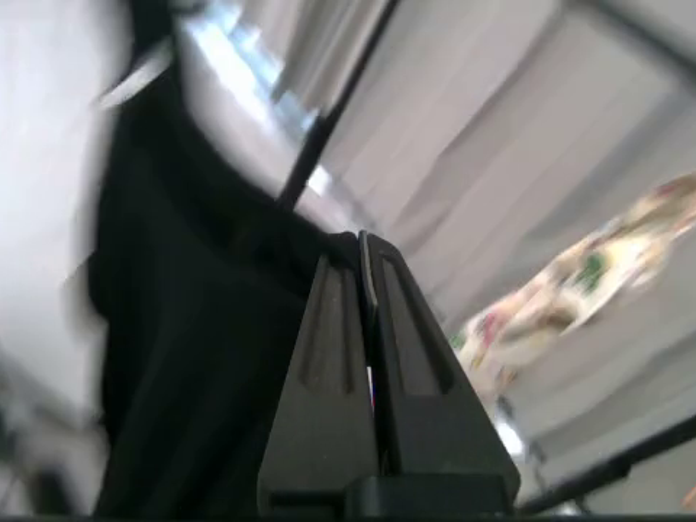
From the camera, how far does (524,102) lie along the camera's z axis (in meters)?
1.46

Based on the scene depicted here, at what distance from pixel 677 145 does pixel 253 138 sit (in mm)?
1495

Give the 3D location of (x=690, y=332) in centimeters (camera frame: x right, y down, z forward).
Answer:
(87.1, 18.3, 124.7)

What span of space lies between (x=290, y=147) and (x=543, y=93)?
1056mm

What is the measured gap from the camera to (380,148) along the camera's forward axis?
1885mm

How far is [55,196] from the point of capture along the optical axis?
131.8cm

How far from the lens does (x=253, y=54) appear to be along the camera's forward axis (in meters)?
2.39

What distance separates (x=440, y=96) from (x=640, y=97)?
0.61 m

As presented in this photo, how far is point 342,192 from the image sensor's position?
2028mm

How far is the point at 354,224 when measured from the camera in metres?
1.88

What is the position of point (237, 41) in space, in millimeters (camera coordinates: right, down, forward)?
(-594, -1171, 2463)

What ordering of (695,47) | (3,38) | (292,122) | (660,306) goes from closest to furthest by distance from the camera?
(695,47) → (660,306) → (3,38) → (292,122)

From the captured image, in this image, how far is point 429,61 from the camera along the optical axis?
65.12 inches

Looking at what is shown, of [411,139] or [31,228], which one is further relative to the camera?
[411,139]

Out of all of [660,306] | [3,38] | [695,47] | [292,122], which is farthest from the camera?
[292,122]

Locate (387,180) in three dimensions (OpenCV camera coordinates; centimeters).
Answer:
(15.4, -31.9, 187.7)

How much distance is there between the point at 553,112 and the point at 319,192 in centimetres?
92.0

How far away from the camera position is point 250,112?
7.036 feet

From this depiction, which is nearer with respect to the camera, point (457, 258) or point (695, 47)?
point (695, 47)

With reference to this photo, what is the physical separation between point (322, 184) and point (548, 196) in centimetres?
91.0

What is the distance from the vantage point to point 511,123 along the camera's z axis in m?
1.50

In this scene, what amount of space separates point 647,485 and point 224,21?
2.74 metres

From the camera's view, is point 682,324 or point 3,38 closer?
point 682,324
